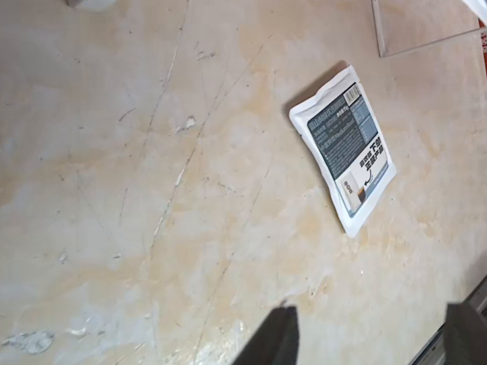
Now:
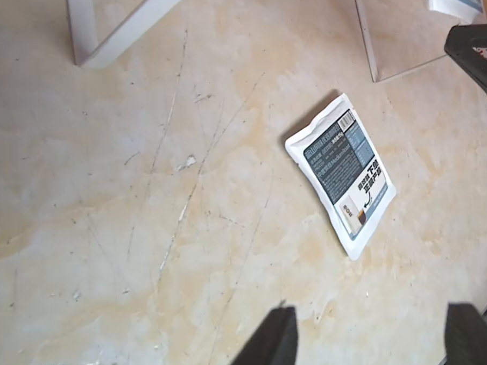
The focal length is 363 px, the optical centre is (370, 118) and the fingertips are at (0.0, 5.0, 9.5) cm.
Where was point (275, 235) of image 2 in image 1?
[274, 207]
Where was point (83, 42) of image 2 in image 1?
out of view
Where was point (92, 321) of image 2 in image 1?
[79, 286]
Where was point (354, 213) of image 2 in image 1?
[354, 190]
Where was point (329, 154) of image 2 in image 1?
[333, 127]
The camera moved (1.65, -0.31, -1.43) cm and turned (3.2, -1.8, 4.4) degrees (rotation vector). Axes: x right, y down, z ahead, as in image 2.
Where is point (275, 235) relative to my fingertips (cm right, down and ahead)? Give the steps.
Match in image 1: (274, 207)
Lens distortion: small
Corrected for the turn = (274, 207) rotated by (-3.2, 1.8, -4.4) degrees = (293, 235)
Disparity in x = 293 - 275 = 18 px
Pixels from centre = 293 - 370 = -77 px
Depth = (focal length * move right - pixels from centre * move ahead) / disparity = (363 * 1.65 - (-77) * (-1.43)) / 18 = (598.95 - 110.11) / 18 = 488.84 / 18 = 27.2 cm
Right of the camera ~ -7.1 cm
Down from the camera ~ 8.2 cm
Offset = (right, down, depth) - fingertips = (-7.1, 8.2, 27.2) - (0.0, 5.0, 9.5) = (-7.1, 3.2, 17.7) cm
Between the fingers? no
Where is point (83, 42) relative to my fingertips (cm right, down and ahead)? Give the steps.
Match in image 1: out of view, so can't triangulate
Depth ~ 20.9 cm
Right of the camera ~ -16.6 cm
Down from the camera ~ -4.1 cm
Offset = (right, down, depth) - fingertips = (-16.6, -4.1, 20.9) - (0.0, 5.0, 9.5) = (-16.6, -9.1, 11.4) cm
Between the fingers? no
